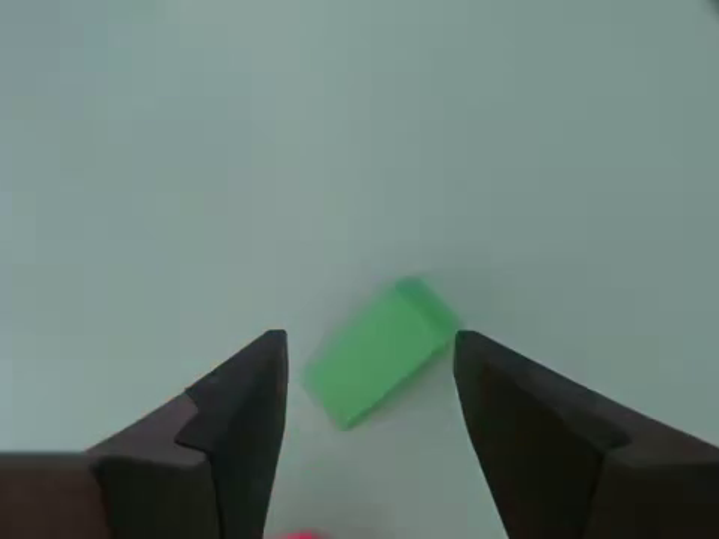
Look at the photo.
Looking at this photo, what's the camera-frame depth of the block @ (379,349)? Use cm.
18.5 cm

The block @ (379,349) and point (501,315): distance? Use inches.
2.1 in

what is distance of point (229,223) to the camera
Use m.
0.225 m

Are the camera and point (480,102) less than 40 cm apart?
yes

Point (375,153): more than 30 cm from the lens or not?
no

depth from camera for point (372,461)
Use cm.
19.5 cm

